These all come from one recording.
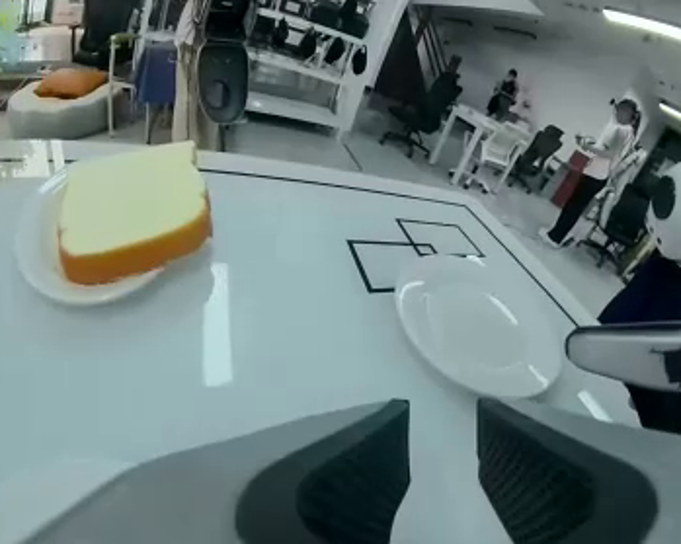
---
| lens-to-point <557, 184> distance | 374.9 centimeters |
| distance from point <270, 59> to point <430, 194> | 265.0 centimeters |
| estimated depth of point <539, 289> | 29.2 centimeters |
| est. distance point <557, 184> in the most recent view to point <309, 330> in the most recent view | 516.6 centimeters |
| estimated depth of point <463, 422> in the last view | 15.6 centimeters |
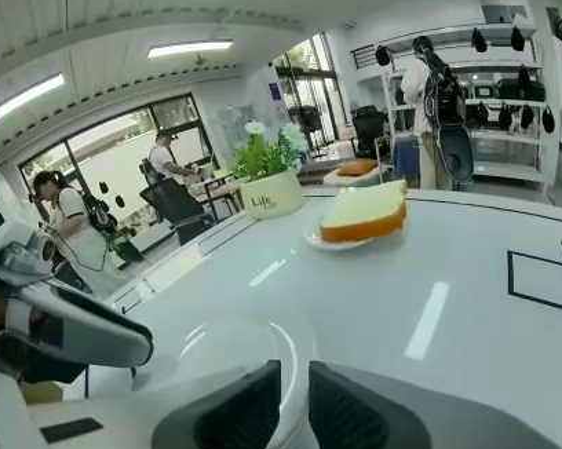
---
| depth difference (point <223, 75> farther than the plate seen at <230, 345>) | 392.4 centimeters |
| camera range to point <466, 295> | 12.2 centimeters |
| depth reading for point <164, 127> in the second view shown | 378.6 centimeters |
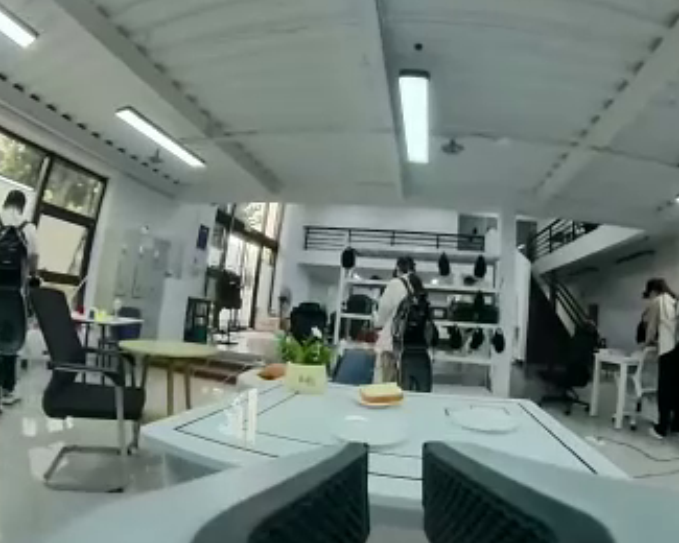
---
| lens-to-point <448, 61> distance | 199.6 centimeters |
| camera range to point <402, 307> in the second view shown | 13.7 centimeters |
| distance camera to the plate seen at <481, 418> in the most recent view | 64.0 centimeters |
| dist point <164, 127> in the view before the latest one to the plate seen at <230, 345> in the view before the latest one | 475.3 centimeters |
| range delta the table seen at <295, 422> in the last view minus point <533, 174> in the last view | -271.6 centimeters |
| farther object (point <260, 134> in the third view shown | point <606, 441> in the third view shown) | Point <260, 134> in the third view shown |
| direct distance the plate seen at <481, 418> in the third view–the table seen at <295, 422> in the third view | 42.2 centimeters |
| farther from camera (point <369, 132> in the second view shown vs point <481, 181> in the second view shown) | Point <369, 132> in the second view shown |
